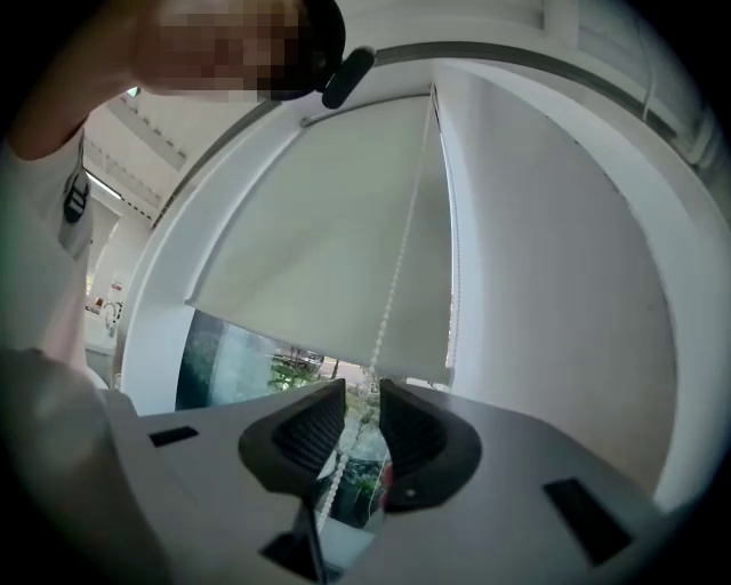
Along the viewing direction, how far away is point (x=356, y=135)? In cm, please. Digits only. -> 45.8
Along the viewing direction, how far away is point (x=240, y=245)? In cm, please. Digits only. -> 41.5
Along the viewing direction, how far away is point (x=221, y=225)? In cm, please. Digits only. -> 52.7
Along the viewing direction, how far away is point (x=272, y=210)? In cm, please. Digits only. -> 42.2
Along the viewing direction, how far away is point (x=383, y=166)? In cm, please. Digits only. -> 33.7
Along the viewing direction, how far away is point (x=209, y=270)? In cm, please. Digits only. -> 44.1
